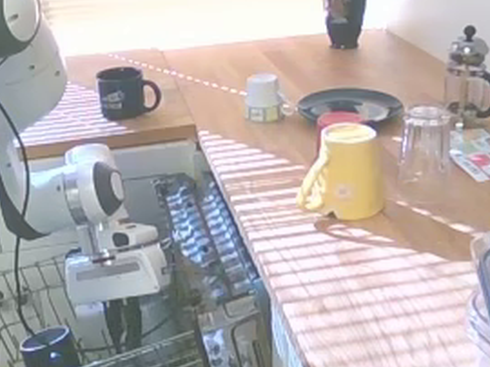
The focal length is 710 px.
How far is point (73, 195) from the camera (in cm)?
105.3
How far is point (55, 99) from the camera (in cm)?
92.8
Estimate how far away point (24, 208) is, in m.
1.051
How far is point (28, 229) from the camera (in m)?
1.064
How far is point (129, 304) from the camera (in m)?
1.150
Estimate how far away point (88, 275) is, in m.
1.189
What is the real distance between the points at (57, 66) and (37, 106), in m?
0.059
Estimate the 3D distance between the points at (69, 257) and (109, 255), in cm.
11.4
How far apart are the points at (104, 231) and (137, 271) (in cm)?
8.2
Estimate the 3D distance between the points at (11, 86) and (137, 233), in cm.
33.8
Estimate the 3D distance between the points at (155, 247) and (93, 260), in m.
0.114
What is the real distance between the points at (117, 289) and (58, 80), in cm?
39.3
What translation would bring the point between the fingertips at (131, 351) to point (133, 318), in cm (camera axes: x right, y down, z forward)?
0.5, -5.6, -1.2
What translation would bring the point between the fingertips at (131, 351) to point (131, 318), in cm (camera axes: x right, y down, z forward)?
0.2, -5.7, -1.6
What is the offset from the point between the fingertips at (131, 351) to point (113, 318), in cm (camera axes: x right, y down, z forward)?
-3.0, -5.3, 0.3
